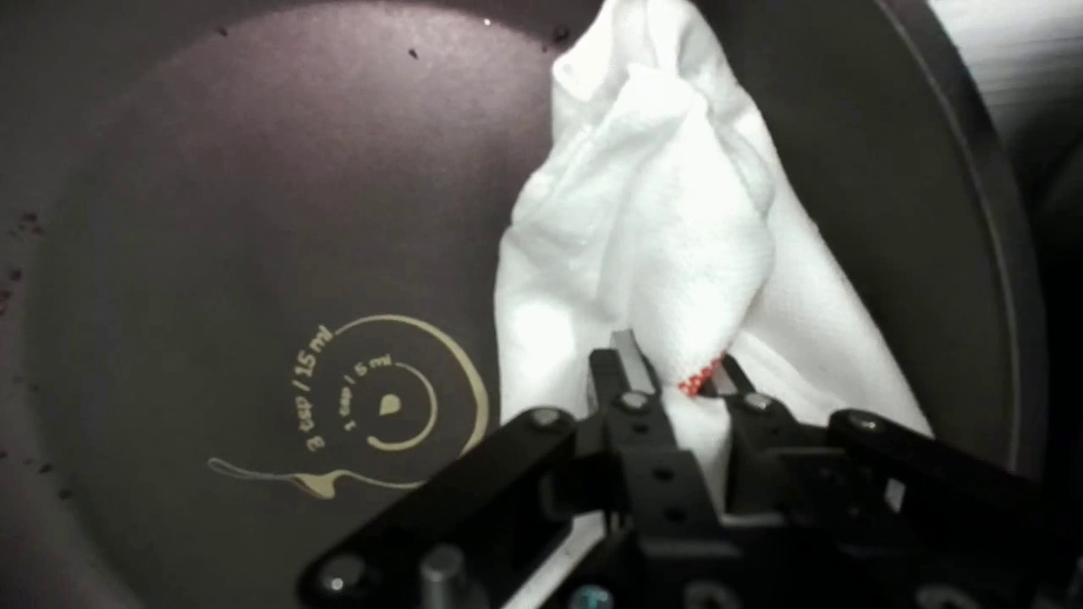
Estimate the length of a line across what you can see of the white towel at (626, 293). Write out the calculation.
Real size ≈ 8.7 cm
Opposite edges: (500, 363), (797, 200)
Size in pixels = √((797 - 500)² + (363 - 200)²) = 339 px
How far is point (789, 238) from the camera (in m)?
0.15
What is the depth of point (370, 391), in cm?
19.4
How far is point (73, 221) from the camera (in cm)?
18.8
